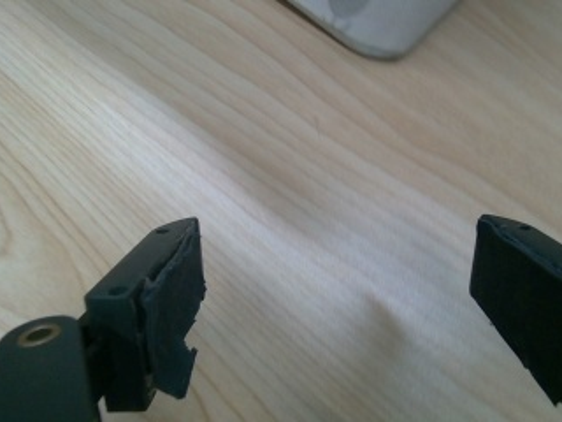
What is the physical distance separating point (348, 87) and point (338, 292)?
90mm

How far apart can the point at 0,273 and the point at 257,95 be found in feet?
0.342

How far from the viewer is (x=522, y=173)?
0.157m

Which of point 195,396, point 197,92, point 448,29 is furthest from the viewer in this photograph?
point 448,29

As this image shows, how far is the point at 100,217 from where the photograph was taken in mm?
127

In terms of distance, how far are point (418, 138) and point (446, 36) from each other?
0.229 ft

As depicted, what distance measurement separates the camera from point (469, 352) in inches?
4.84

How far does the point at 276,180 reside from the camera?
0.460ft

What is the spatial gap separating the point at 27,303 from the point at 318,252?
0.088 metres

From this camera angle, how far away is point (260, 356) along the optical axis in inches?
4.55

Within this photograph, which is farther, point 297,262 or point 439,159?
point 439,159

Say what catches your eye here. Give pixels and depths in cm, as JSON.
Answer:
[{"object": "bin", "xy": [380, 21], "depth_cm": 15.3}]

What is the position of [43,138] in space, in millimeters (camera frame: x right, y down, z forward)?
(-81, -25, 135)

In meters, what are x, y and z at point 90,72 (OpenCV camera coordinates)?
(-0.072, -0.052, 0.149)

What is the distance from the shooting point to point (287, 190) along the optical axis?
139mm

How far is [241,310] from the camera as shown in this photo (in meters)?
0.120

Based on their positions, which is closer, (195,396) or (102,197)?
(195,396)

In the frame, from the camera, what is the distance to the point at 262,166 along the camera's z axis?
14.2cm
